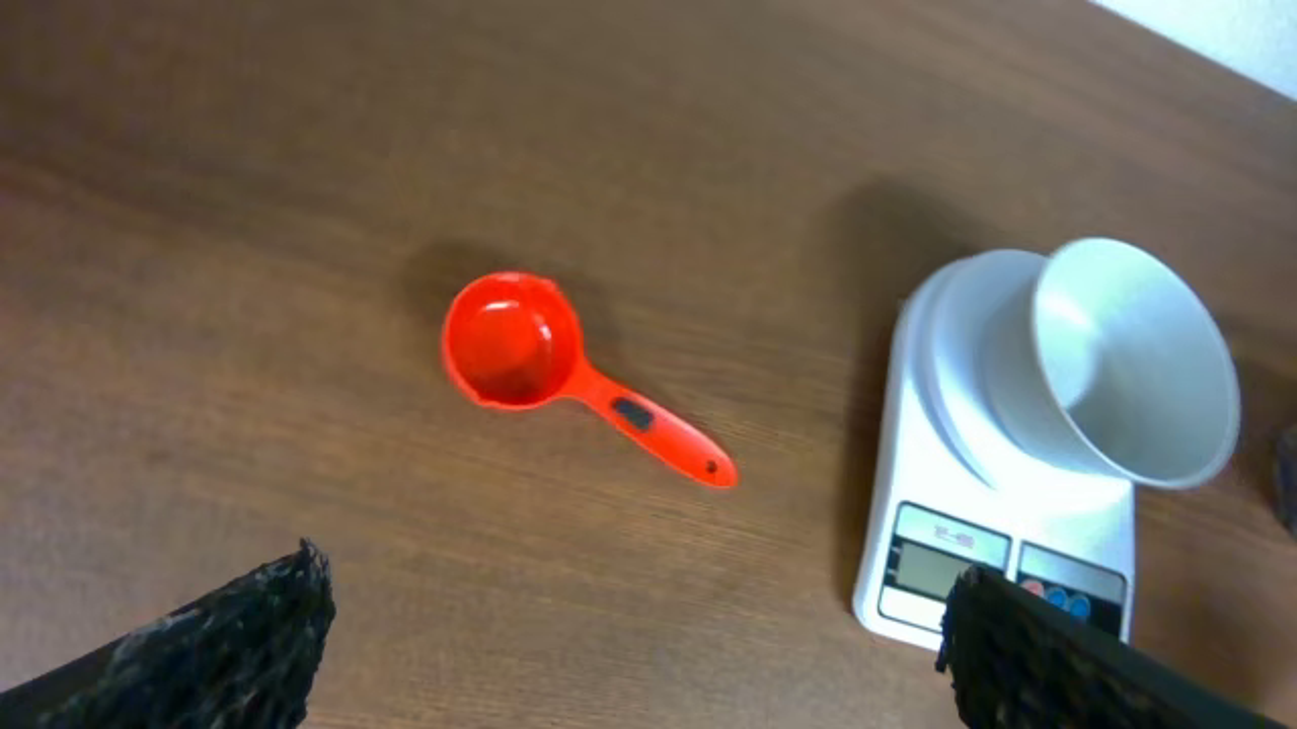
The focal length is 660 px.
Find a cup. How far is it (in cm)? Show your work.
Location: (1109, 381)
Opposite edges: (988, 336), (1237, 381)
Apparent span = √((1237 - 988)² + (381 - 336)²) = 253 px
Real span ≈ 12.1 cm
Distance = focal length × real span / apparent span = 660 × 12.1 / 253 = 31.6 cm
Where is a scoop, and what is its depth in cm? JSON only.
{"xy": [519, 365], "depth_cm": 29.8}
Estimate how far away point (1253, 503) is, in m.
0.42
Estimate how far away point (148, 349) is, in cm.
26.0
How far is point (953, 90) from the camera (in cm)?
44.8
